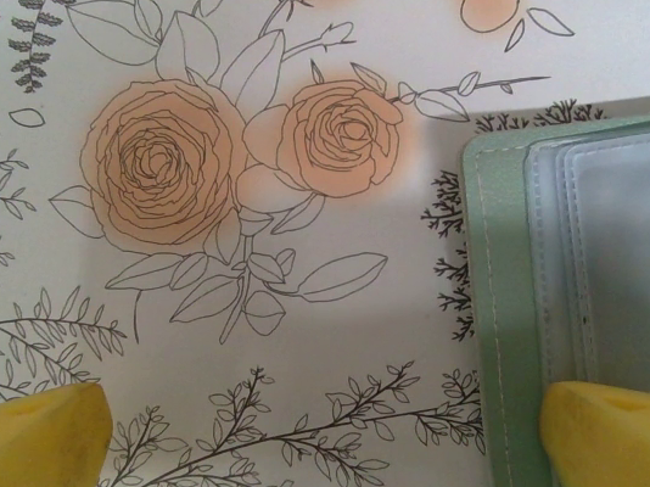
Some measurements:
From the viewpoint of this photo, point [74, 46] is 112 mm away.
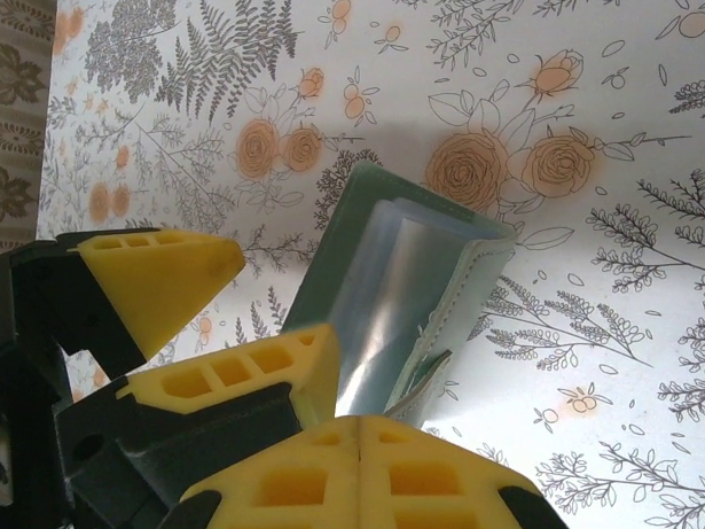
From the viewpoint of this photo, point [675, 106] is 164 mm away.
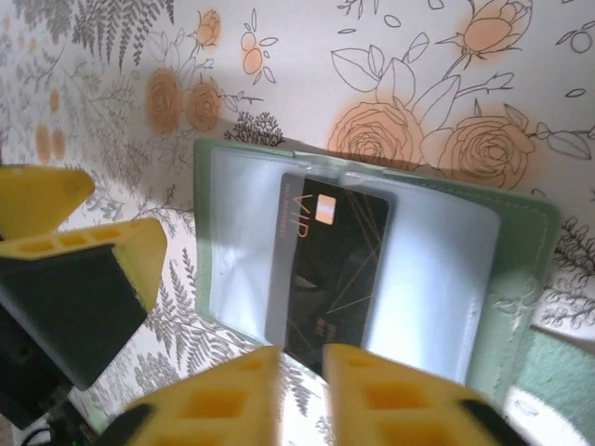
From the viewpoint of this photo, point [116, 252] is 130 mm away.
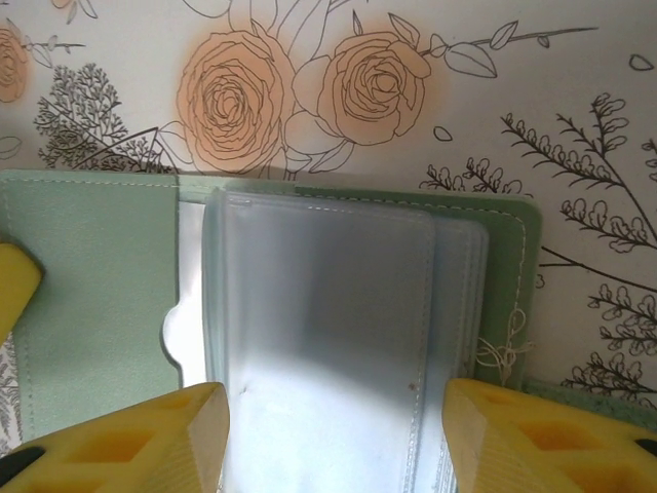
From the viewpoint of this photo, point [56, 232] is 128 mm away.
